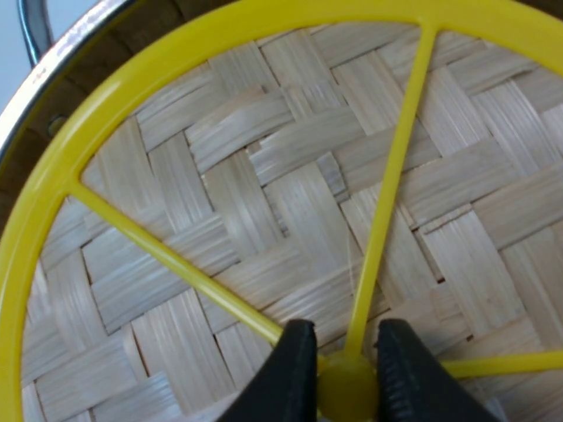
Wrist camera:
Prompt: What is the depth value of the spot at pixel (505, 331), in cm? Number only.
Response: 12

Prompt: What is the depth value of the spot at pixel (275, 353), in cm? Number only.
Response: 10

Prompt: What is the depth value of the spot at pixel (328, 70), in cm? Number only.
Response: 14

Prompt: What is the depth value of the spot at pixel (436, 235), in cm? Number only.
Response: 12

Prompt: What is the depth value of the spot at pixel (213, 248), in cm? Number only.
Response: 14

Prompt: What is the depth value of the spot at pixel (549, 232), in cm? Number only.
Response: 12

